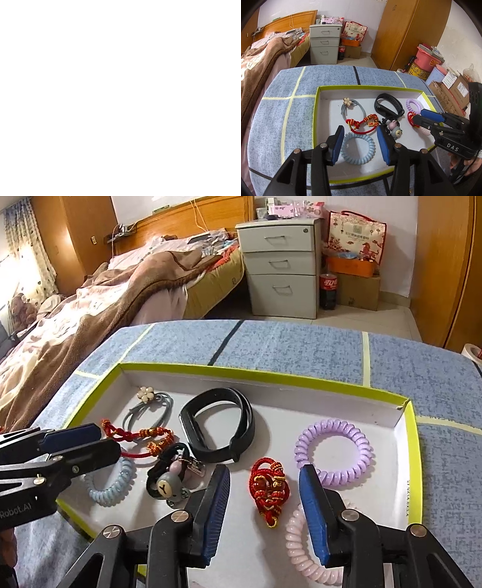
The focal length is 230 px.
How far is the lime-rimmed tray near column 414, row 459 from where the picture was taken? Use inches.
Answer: 4.1 inches
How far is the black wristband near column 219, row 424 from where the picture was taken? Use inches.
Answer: 7.3 inches
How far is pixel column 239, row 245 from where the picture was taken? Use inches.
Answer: 41.9 inches
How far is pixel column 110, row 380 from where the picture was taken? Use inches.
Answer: 8.8 inches
